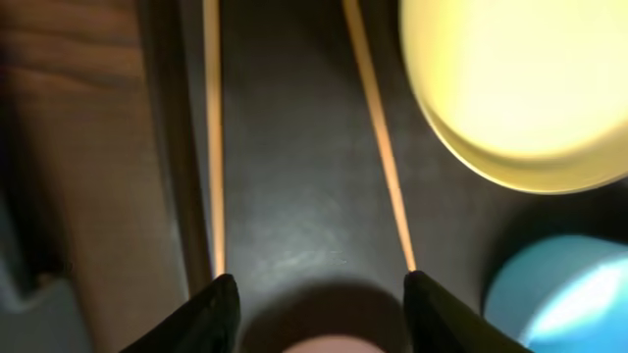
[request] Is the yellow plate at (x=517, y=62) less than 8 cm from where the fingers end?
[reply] Nope
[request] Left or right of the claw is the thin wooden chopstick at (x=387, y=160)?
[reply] To reach the thin wooden chopstick at (x=387, y=160), the hand has to go right.
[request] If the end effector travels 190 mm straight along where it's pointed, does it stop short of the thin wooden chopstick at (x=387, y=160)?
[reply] Nope
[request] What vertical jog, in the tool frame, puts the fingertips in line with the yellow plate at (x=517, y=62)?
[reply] The up/down offset of the yellow plate at (x=517, y=62) from the tool axis, in the gripper frame, is 5.4 cm up.
